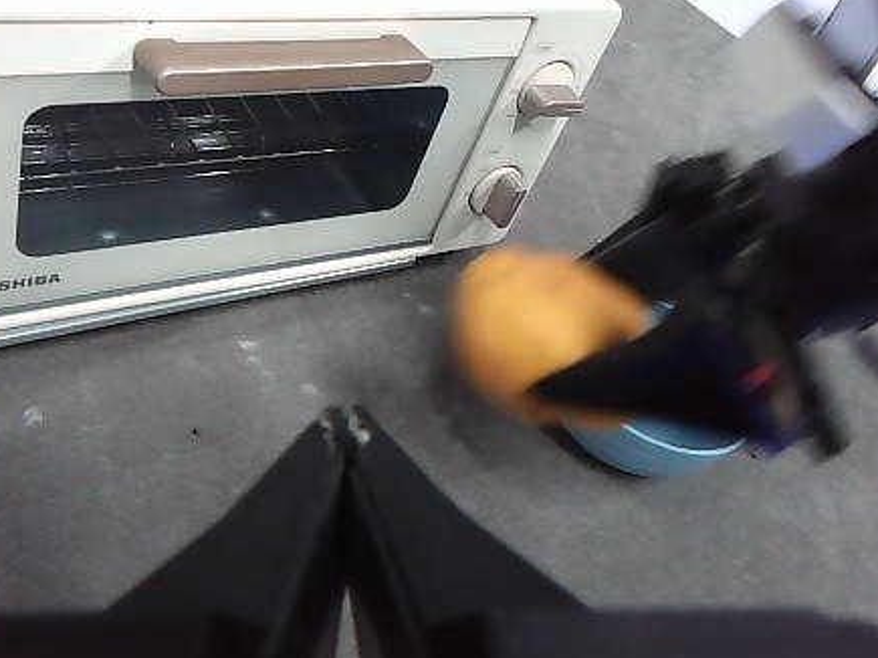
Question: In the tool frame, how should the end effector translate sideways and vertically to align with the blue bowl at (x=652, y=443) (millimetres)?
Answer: 161 mm to the right, then 191 mm down.

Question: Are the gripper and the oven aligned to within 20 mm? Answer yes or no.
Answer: No.

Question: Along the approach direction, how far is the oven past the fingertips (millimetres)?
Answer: 262 mm.

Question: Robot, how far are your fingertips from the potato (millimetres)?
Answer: 275 mm.

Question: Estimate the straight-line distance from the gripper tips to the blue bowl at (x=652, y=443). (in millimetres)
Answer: 398 mm.

